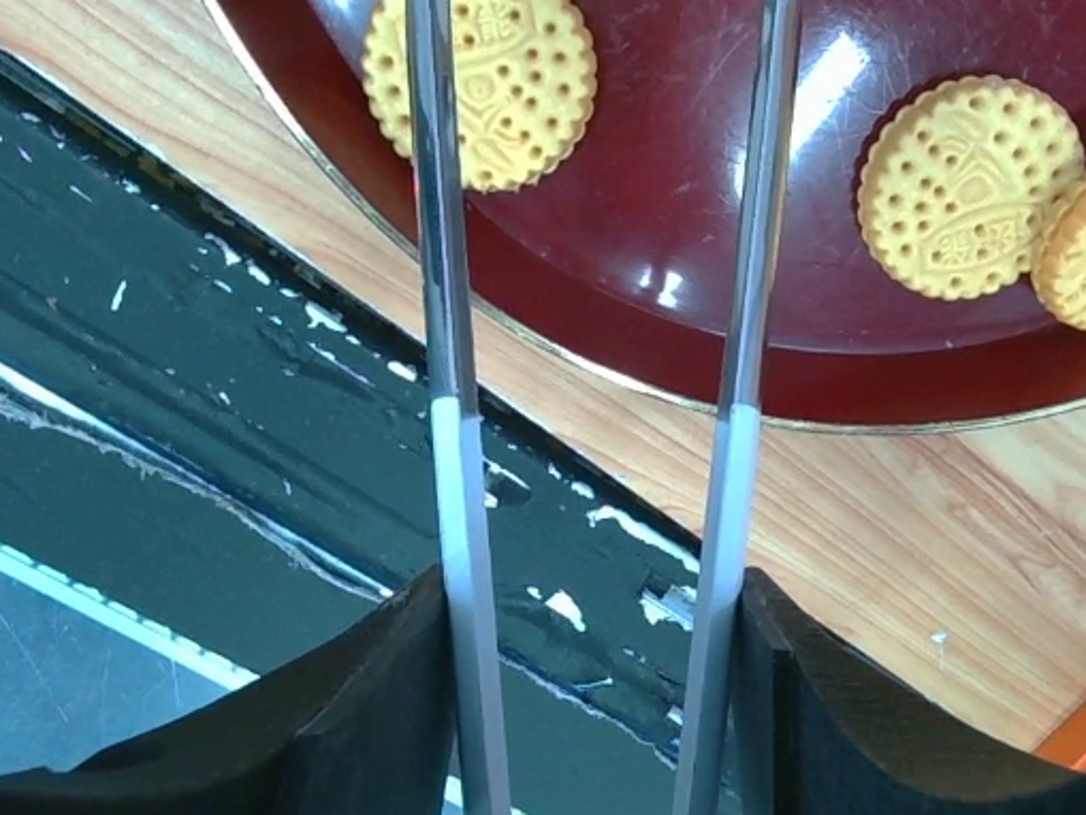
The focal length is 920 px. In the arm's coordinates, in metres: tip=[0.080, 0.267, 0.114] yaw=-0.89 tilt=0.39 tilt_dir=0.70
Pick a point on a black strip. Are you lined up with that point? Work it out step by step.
Black strip: at (165, 370)
Spot straight below the gripper: (615, 366)
Gap right in the picture ≈ -0.118 m
Gap up in the picture ≈ -0.001 m
Picture right, in the arm's axes = (cos(yaw), sin(yaw)) = (cos(-0.89), sin(-0.89)) = (0.629, -0.777)
Picture up, in the arm's axes = (-sin(yaw), cos(yaw)) = (0.777, 0.629)
Move = gap right × picture right + gap up × picture up = -0.118 × (0.629, -0.777) + (-0.001) × (0.777, 0.629) = (-0.075, 0.091) m
Goal = tip + move = (0.080, 0.267) + (-0.075, 0.091) = (0.005, 0.358) m
Length of the move = √((-0.075)² + 0.091²) = 0.118 m
Lined up (within 0.02 m)? 0.118 ≥ 0.02, so no
